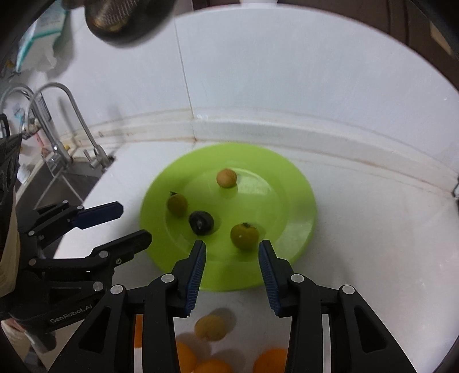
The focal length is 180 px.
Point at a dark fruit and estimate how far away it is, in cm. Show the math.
Position in the image: (201, 222)
Edge pixels: (189, 224), (214, 222)
Apparent size = √((214 − 189)² + (224 − 222)²) = 25 px
True size ≈ 2.8 cm
Distance = focal length × true size ÷ apparent size = 180 × 2.8 ÷ 25 = 20.2 cm
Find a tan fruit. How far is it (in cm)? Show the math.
Position in the image: (226, 177)
Edge pixels: (216, 178), (237, 178)
Apparent size = 237 − 216 = 21 px
True size ≈ 2.8 cm
Distance = focal length × true size ÷ apparent size = 180 × 2.8 ÷ 21 = 24.0 cm
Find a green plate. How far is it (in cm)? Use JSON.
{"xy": [295, 201], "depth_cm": 20.6}
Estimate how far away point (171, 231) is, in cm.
20.1
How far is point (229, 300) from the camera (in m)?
0.155
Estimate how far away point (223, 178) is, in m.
0.230
